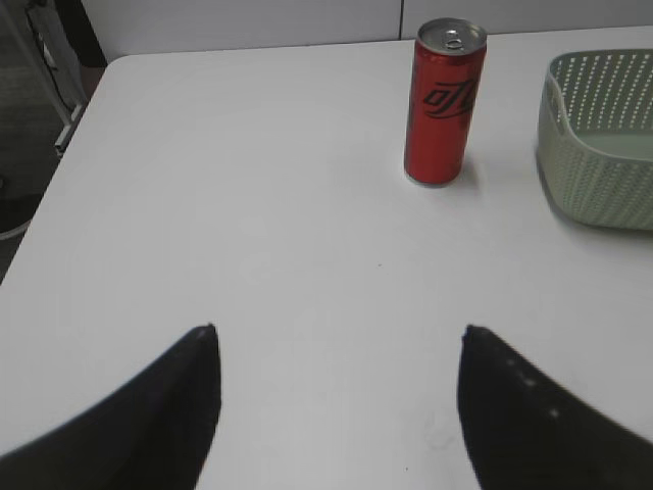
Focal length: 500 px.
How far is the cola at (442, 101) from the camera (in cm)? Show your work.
Actual size ≈ 5.4 cm
Edges: (409, 98), (474, 105)
Size in the image = sqrt((474 - 409)^2 + (105 - 98)^2) = 65 px
Distance from the camera = focal length * actual size / size in the image = 500 * 5.4 / 65 = 41.5 cm
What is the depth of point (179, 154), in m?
0.521
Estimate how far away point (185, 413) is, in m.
0.097
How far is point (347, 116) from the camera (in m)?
0.553
